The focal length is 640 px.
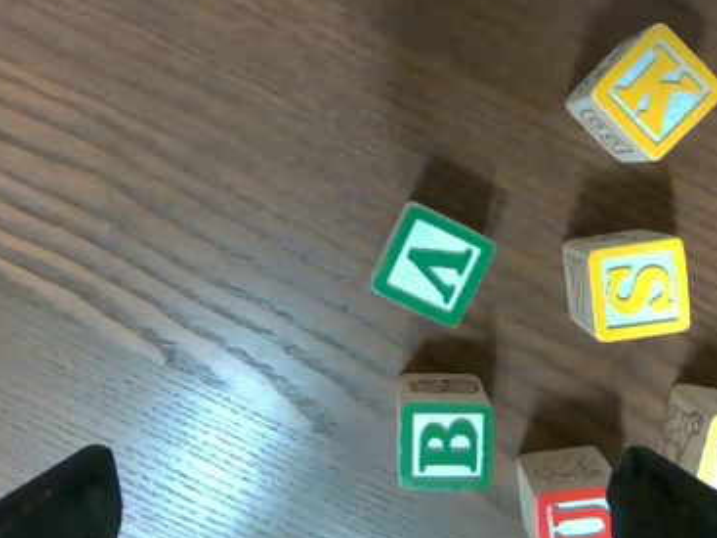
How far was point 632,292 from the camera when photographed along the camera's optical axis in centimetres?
19.8

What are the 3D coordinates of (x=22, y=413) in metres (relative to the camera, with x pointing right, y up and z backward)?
(-0.130, -0.056, -0.245)

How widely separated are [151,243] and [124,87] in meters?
0.06

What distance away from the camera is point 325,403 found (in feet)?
0.79

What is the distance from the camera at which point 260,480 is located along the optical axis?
0.804 feet

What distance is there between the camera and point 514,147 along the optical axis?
0.729 ft

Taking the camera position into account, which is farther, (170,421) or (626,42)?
(170,421)

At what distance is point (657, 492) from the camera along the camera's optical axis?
3.21 inches

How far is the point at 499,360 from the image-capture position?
0.23 m

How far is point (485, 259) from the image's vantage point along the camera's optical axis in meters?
0.20

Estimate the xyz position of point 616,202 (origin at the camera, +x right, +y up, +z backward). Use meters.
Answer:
(0.091, 0.024, -0.223)

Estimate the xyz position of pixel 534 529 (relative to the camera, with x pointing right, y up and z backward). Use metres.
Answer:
(0.060, -0.089, -0.217)

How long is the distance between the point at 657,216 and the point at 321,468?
15.4 cm

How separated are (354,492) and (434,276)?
9.7 cm

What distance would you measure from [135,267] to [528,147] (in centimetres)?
14.8

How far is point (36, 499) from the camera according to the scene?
75 mm

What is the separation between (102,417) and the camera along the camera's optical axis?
244mm

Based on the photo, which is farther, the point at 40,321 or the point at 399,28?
the point at 40,321

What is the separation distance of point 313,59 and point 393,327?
10.0 cm

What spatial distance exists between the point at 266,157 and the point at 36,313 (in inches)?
4.18

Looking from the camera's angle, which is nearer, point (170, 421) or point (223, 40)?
point (223, 40)
